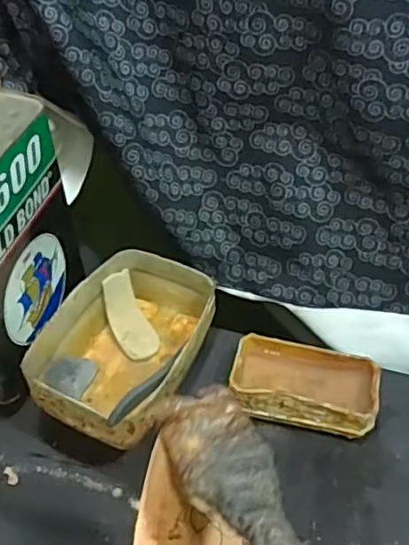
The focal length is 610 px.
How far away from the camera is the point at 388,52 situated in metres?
0.530

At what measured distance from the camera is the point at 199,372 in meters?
0.600

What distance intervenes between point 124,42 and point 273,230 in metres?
0.257

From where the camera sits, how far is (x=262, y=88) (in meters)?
0.608

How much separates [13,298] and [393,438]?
0.349 metres

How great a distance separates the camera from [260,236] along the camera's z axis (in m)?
0.696

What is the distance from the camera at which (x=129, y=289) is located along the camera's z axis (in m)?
0.630

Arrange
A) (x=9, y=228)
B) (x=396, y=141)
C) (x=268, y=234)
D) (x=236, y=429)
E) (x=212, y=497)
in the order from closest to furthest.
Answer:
(x=212, y=497) < (x=236, y=429) < (x=9, y=228) < (x=396, y=141) < (x=268, y=234)

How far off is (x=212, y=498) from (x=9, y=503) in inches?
13.49

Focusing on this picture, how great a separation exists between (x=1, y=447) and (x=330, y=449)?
307mm

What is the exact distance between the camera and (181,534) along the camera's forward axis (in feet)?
0.974

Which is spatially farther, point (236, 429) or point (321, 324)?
point (321, 324)

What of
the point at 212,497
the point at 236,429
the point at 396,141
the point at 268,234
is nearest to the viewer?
the point at 212,497

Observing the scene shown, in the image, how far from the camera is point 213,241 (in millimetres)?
710

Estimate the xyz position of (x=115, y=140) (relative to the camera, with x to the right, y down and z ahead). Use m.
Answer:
(-0.091, -0.134, 0.613)

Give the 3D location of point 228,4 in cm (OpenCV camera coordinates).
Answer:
(2.2, -24.6, 55.3)

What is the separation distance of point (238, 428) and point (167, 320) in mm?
369

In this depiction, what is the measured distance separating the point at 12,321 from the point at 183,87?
0.980 feet

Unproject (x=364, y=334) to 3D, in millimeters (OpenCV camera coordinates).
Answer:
(182, 71, 716)

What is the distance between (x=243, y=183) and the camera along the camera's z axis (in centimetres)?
67.7

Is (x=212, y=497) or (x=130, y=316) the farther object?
(x=130, y=316)

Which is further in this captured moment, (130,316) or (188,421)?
(130,316)

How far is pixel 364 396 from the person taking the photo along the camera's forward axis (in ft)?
1.834
